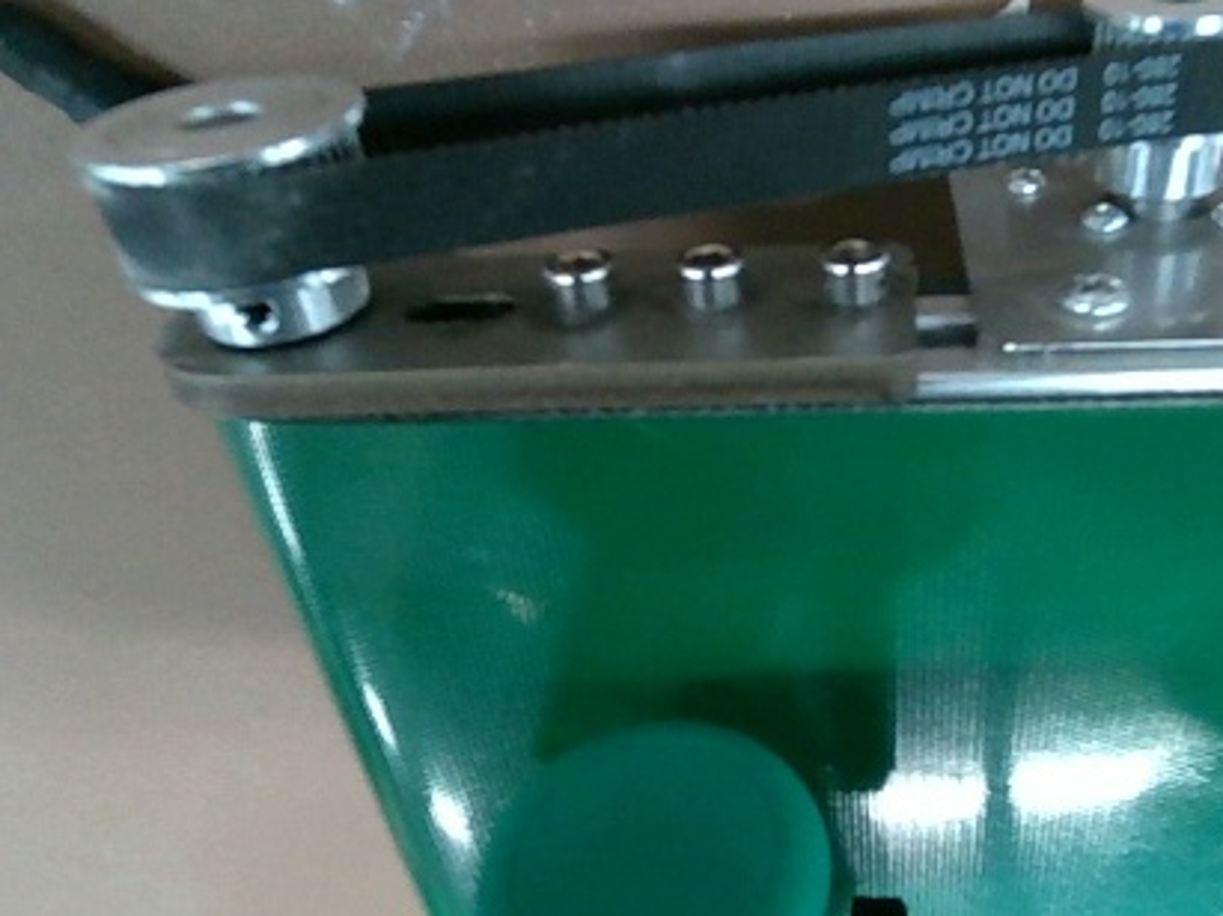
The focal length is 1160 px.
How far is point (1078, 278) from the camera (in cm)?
12.4
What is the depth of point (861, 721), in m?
0.145
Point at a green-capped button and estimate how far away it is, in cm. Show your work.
Location: (656, 872)
Endpoints: (480, 890), (828, 890)
Span in the image = 828 - 480 = 348 px
Actual span: about 3.8 cm
Depth = focal length * actual span / span in the image = 1160 * 3.8 / 348 = 12.7 cm
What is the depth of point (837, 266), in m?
0.120
